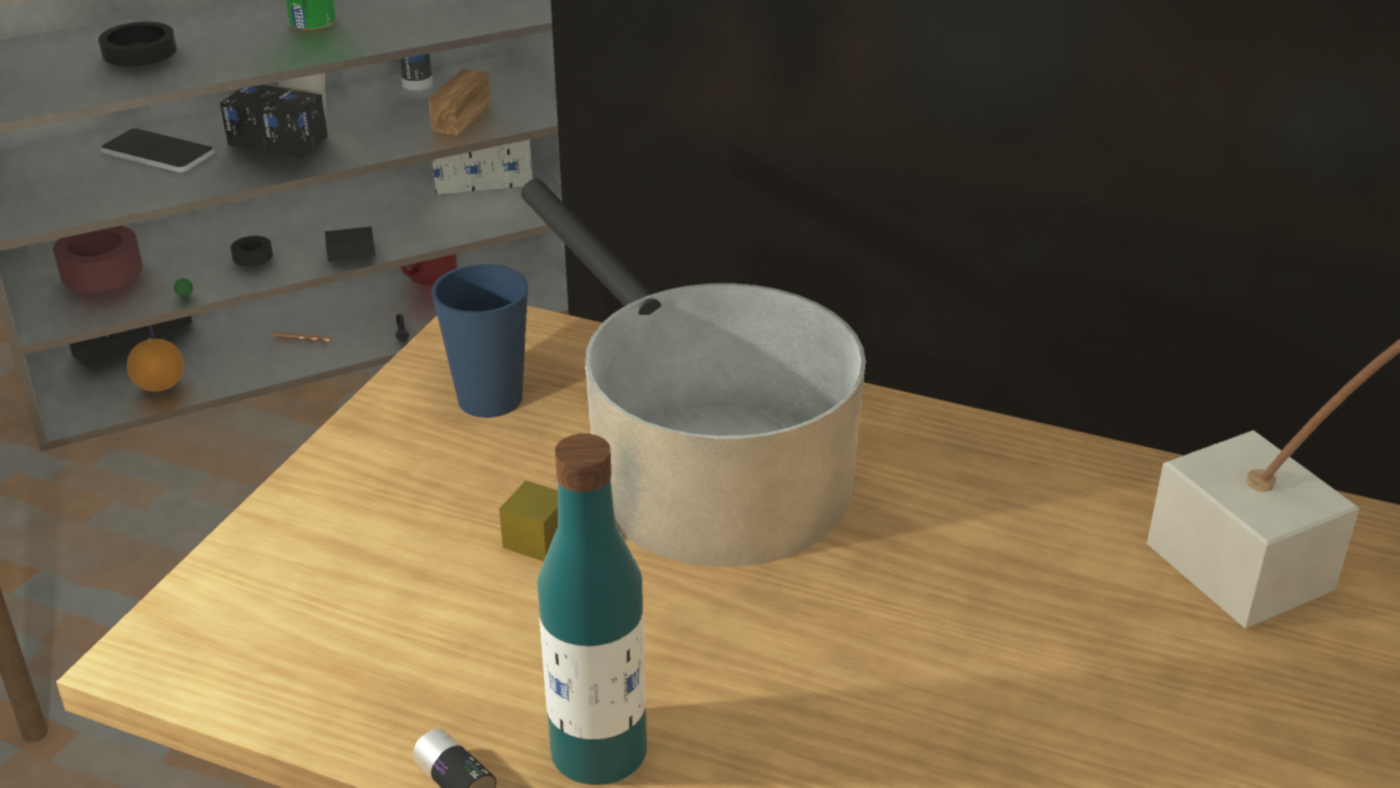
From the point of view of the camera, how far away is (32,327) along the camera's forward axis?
2231 millimetres

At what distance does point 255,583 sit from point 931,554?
476 mm

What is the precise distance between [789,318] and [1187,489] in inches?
12.59

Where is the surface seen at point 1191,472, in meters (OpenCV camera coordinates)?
(0.336, 0.054, 1.099)

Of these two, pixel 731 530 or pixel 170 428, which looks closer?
pixel 731 530

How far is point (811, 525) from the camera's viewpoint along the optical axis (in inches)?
44.93

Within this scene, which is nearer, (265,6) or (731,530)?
(731,530)

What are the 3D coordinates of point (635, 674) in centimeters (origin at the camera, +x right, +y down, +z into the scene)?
(-3.8, 16.4, 93.8)

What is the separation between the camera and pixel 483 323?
4.005 ft

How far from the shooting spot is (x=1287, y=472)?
1.099 meters

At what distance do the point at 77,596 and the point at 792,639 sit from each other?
1.286 meters

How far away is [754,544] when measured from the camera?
112.6cm

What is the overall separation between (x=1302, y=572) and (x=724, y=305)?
458 mm

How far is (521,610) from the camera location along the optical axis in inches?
43.26

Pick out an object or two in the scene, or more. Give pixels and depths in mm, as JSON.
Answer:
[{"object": "bottle", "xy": [592, 625], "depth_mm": 897}, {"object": "pot", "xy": [718, 389], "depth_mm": 1280}]

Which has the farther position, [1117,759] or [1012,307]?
[1012,307]

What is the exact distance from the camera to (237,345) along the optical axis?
2.487 m

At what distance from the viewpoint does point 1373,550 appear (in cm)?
114.9
